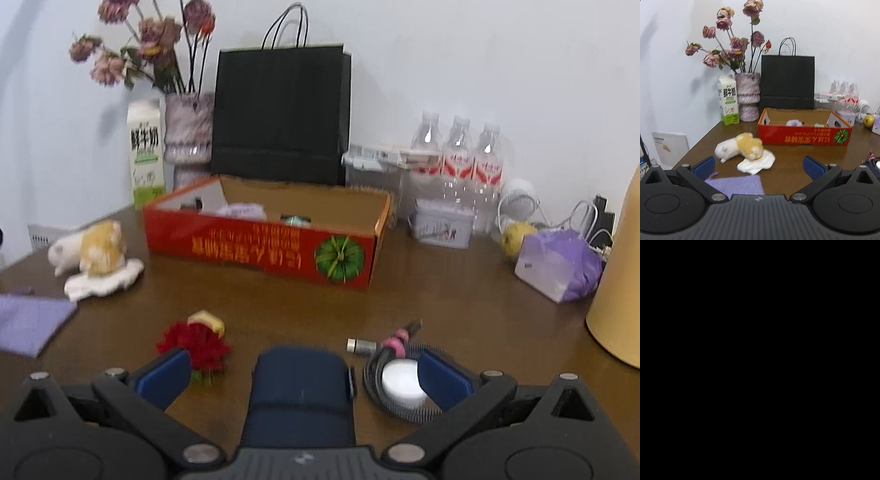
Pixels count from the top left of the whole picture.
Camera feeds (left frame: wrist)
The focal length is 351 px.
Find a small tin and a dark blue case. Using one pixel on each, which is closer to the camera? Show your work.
Small tin: at (441, 224), depth ~ 55.3 cm
Dark blue case: at (300, 400), depth ~ 21.6 cm
Depths: 21.6 < 55.3
Closer to the camera: dark blue case
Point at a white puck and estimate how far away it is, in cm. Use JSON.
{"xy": [401, 381], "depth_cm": 24.8}
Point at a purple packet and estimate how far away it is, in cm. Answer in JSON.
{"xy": [559, 266], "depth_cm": 38.8}
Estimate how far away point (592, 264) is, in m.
0.40
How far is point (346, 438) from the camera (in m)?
0.19
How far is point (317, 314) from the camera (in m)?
0.36
